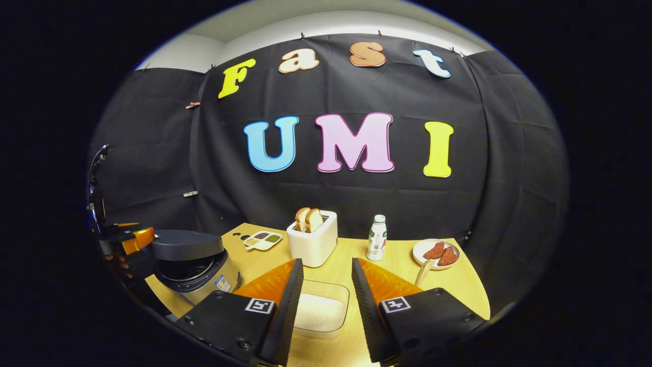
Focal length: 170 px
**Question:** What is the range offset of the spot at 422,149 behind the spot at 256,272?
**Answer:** 21.4 centimetres

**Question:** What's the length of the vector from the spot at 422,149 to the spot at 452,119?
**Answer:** 29.1 centimetres

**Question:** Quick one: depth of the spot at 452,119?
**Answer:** 60.0 centimetres

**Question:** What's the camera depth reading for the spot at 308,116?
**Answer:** 75.9 centimetres

